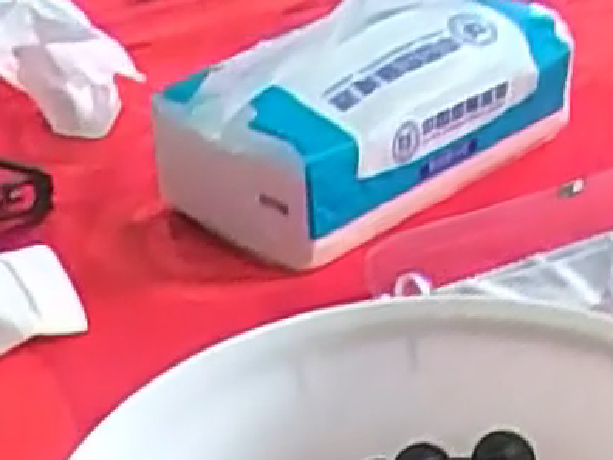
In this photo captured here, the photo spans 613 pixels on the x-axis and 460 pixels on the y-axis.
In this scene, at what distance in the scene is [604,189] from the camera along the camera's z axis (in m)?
0.435

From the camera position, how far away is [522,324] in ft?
0.960

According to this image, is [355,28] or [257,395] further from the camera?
[355,28]

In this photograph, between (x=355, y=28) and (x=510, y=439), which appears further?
(x=355, y=28)

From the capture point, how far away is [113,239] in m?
0.484

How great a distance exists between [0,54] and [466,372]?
1.134ft

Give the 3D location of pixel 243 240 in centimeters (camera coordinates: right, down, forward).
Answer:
(-2.4, 0.4, 47.0)

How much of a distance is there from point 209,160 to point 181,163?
0.057 feet

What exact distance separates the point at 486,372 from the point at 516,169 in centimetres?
21.8

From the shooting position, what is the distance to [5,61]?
577mm

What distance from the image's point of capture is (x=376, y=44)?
46.4 centimetres

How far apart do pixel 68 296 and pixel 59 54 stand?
0.585 ft

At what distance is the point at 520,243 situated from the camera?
0.441 meters

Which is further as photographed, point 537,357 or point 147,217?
point 147,217

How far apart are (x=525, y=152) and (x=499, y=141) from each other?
19 mm

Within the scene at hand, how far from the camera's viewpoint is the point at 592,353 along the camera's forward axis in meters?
0.286

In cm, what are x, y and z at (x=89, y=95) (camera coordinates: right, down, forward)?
(-10.4, -6.4, 59.2)

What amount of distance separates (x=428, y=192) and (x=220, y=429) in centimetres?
20.0

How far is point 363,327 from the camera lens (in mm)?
297

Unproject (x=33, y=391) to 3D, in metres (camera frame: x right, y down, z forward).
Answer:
(-0.089, 0.053, 0.403)

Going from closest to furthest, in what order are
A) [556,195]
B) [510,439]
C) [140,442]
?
[140,442], [510,439], [556,195]

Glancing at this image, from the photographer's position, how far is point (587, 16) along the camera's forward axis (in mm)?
627

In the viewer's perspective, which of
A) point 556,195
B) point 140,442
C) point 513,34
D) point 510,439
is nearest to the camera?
point 140,442
